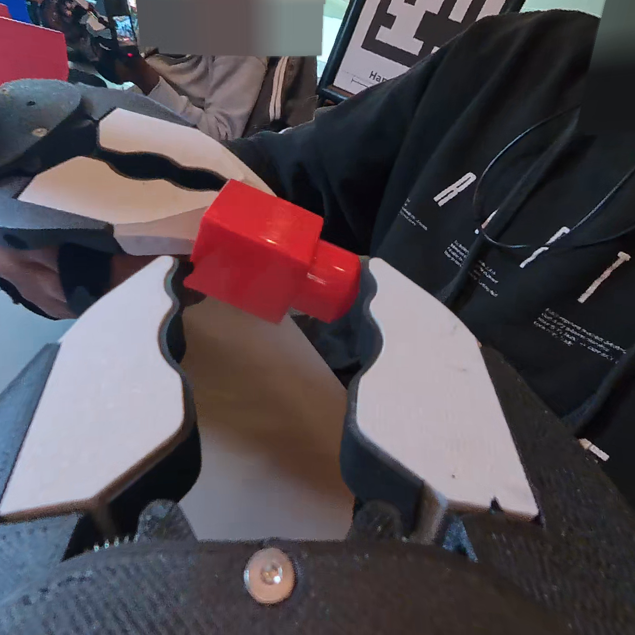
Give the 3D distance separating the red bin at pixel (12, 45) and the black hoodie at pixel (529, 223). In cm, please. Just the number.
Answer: 76.9
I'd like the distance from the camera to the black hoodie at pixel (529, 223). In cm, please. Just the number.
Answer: 28.3
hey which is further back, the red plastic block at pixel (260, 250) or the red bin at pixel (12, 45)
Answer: red bin
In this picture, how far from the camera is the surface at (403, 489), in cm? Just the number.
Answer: 7.0
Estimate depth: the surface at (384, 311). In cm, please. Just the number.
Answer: 10.4
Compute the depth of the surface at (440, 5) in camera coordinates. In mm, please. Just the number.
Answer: 607
